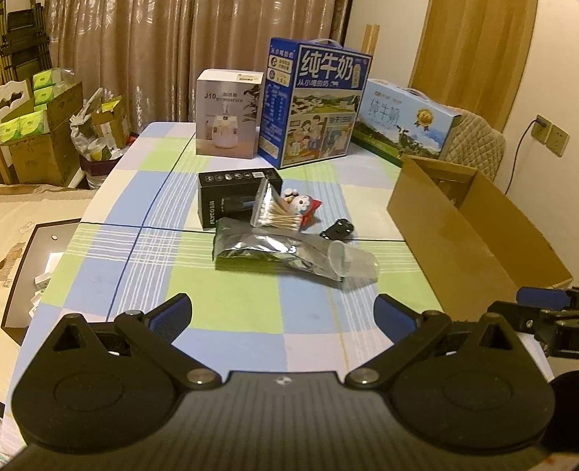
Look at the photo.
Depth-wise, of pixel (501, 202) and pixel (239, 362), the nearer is pixel (239, 362).
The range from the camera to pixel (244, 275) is 37.5 cm.
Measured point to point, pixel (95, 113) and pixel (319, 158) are 94.3 cm apart.
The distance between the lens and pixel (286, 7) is 111.3 cm.
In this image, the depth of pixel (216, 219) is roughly 42.5 cm.
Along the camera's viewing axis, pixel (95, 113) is 85.3 cm out.
